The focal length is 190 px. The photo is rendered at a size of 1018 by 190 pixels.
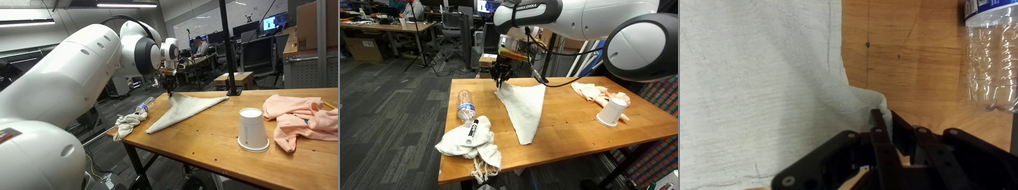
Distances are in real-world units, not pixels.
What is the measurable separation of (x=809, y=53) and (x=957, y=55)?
0.648 ft

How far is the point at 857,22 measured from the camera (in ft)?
0.75

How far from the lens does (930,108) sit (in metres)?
0.26

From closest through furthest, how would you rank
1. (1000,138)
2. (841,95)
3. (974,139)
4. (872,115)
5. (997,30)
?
(974,139), (872,115), (841,95), (997,30), (1000,138)

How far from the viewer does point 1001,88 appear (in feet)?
0.82

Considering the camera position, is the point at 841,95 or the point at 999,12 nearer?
the point at 841,95

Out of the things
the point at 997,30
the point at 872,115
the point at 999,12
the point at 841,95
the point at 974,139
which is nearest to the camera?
the point at 974,139

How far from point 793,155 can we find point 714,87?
0.349 ft

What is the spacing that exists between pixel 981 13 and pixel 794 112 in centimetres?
23.3

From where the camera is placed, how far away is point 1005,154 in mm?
103

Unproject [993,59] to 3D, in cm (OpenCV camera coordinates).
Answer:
(18.7, -4.8, 25.2)

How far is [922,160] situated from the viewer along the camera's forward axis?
10.0 centimetres

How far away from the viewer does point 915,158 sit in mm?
111

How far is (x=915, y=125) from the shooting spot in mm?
136

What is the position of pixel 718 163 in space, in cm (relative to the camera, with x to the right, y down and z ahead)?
(-13.5, 6.9, 20.0)

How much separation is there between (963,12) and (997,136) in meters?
0.19

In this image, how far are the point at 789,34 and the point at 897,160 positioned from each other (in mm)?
166

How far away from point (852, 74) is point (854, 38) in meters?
0.04

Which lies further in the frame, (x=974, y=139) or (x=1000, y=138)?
(x=1000, y=138)

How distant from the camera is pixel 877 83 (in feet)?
0.80

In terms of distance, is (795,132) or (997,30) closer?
(795,132)

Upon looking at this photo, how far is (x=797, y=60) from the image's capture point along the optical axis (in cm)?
20.1

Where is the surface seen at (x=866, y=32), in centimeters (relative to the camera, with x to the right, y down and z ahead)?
(2.0, -7.7, 23.3)
